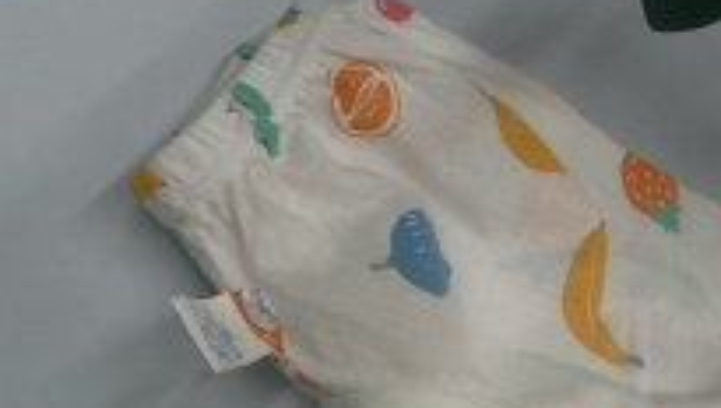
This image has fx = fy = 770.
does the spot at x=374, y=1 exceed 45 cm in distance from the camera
no
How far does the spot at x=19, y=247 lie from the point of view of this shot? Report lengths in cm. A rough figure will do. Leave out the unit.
22
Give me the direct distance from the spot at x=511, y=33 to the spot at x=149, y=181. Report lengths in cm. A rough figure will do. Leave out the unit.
18
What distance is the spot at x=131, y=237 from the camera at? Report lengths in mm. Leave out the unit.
231
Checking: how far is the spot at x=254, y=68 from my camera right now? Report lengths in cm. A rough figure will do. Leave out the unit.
24
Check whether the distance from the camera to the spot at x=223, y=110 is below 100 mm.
no
